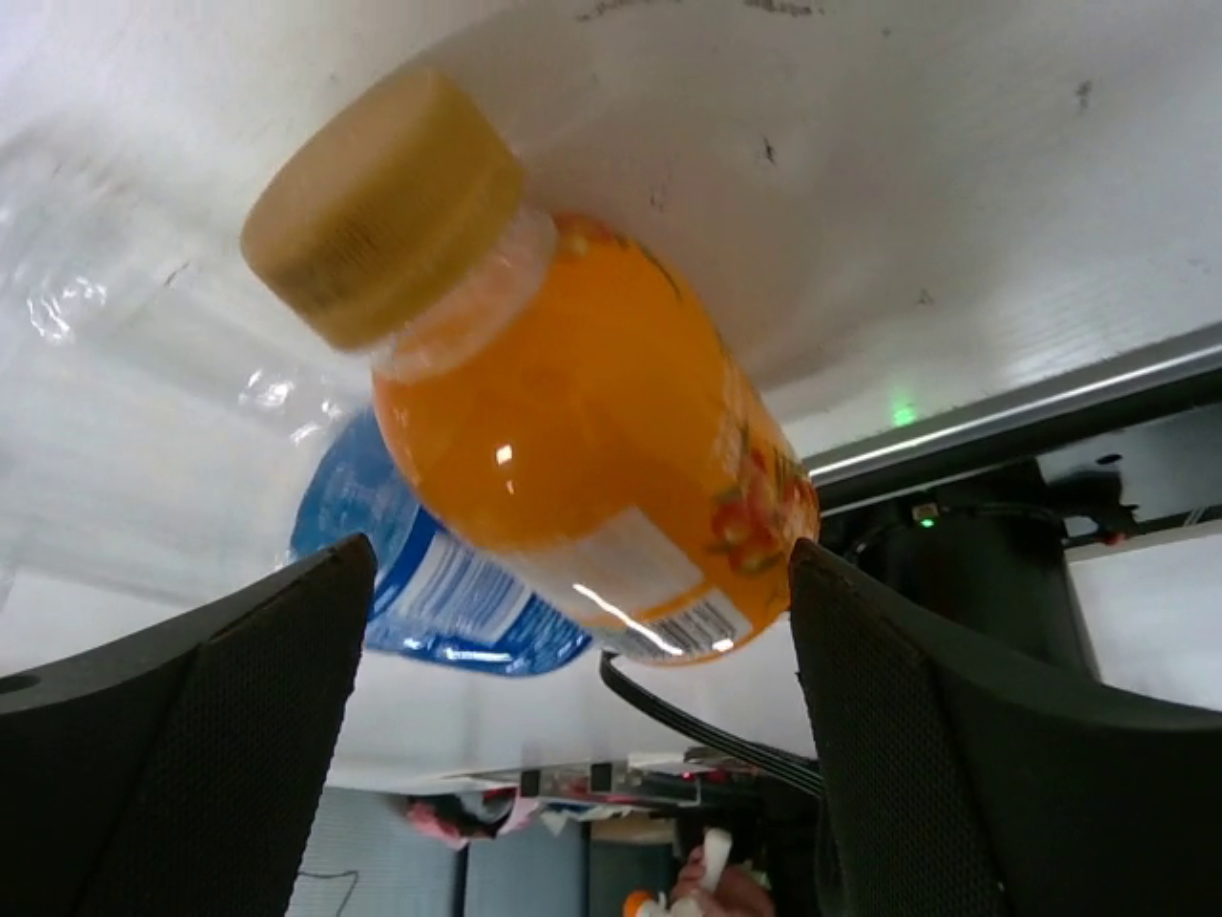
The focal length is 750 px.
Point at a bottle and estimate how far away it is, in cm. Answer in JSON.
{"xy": [569, 415], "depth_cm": 11.5}
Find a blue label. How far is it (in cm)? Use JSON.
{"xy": [447, 606], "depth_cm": 17.1}
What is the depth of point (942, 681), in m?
0.080
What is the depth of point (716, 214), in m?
0.145
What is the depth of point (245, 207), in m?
0.143
